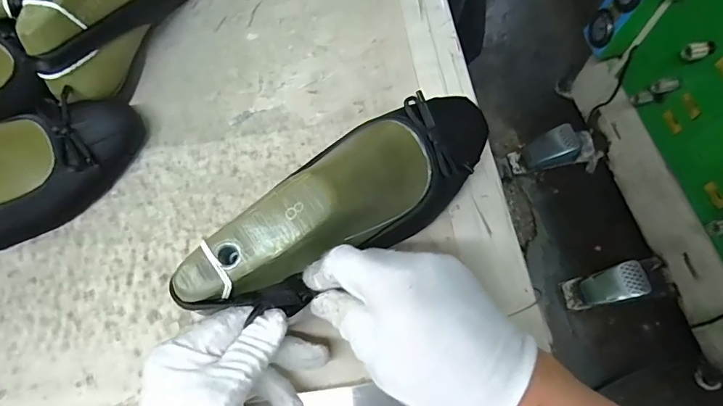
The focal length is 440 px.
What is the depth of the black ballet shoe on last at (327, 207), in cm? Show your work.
Endpoints: (194, 311), (478, 106)
Actual size ≈ 23.3 cm
Apparent size = √((478 − 194)² + (311 − 106)²) = 350 px
Depth = focal length × actual size / apparent size = 440 × 23.3 / 350 = 29.3 cm
